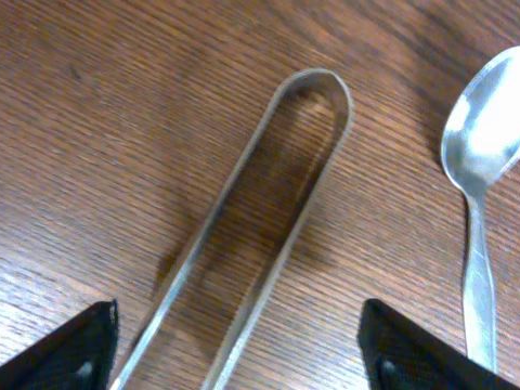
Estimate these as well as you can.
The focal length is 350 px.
How far forward along the gripper's pointing direction does the spoon near column 495, row 117 sit relative to the gripper's fingertips? Use a full sentence. Answer: Looking down the gripper's axis, the fingertips are behind the spoon near column 495, row 117 by 2.8 cm.
The spoon near column 495, row 117 left of the gripper? True or false? Answer: false
the metal utensil near column 320, row 80 less than 3.1 cm from the end effector fingertips
True or false? Answer: false
The distance from the gripper fingertips to the metal handle near column 479, row 285 is what? Use a full sentence. Answer: The Euclidean distance from the gripper fingertips to the metal handle near column 479, row 285 is 8.3 cm.
